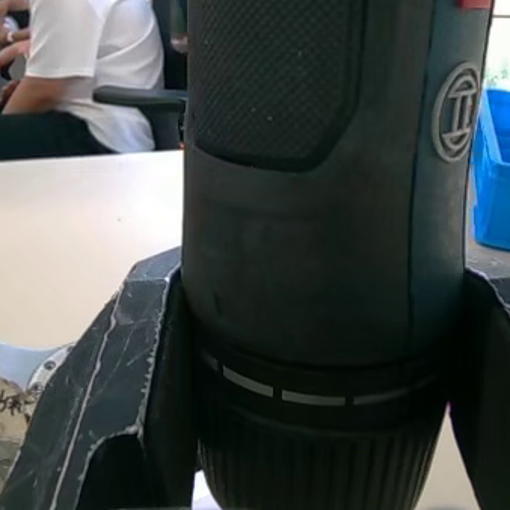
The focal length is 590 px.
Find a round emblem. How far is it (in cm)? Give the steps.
Location: (456, 106)
Endpoints: (448, 162), (461, 63)
Size in pixels = √((461 - 448)² + (162 - 63)²) = 100 px
Real size ≈ 1.1 cm
Distance = focal length · real size / size in pixels = 590 · 1.1 / 100 = 6.5 cm
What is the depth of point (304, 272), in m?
0.07
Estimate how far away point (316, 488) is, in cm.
7.7
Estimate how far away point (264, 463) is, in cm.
7.7
